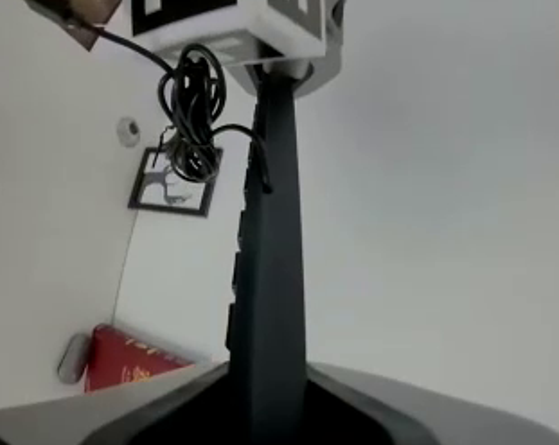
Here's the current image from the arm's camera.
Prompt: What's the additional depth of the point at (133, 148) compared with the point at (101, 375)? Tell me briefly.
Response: 157 mm behind.

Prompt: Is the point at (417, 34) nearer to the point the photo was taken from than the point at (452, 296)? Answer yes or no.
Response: no

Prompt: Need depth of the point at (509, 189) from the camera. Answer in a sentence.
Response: The point at (509, 189) sits about 382 mm away.

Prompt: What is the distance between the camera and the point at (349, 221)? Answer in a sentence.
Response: It's 454 mm away.

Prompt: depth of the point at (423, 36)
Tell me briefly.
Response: Somewhere near 493 mm.

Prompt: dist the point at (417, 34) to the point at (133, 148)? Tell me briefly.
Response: Looks like 712 mm.

